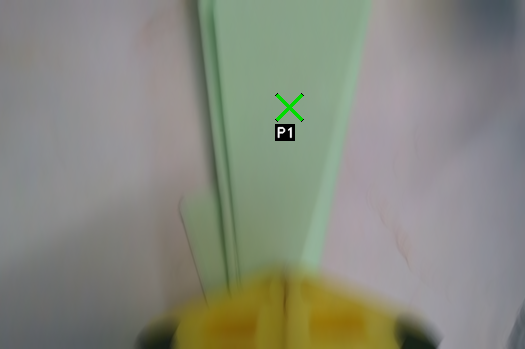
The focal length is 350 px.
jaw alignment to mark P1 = right: 0.1 cm and up: 4.4 cm
